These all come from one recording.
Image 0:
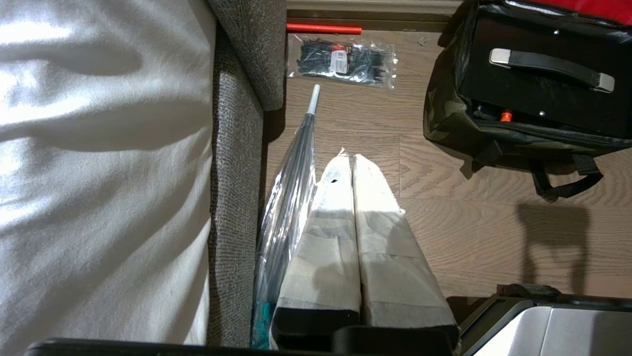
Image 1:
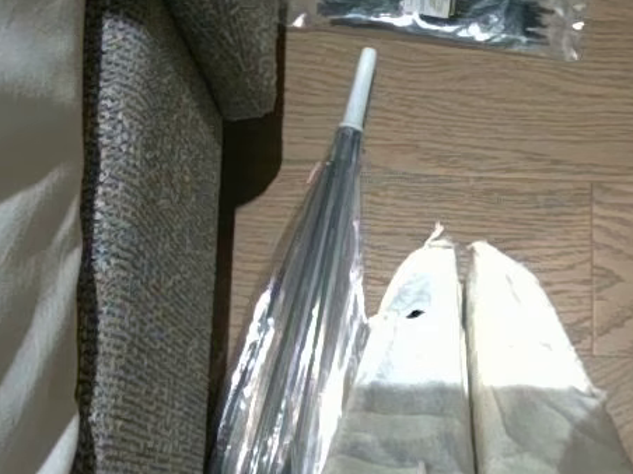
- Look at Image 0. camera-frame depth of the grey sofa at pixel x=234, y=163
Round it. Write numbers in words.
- Thirty-eight centimetres.
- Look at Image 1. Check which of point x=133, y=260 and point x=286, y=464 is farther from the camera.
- Point x=286, y=464.
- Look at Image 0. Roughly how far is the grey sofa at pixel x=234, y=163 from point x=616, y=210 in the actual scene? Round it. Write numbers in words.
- Seventy-two centimetres.
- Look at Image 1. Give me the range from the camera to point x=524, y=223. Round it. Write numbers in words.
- Sixty-seven centimetres.
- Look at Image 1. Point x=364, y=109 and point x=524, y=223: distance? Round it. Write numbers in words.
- Fifteen centimetres.
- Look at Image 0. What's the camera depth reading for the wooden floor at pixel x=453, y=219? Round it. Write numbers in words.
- Sixty-five centimetres.
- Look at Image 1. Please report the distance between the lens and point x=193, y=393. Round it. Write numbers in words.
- Forty-eight centimetres.
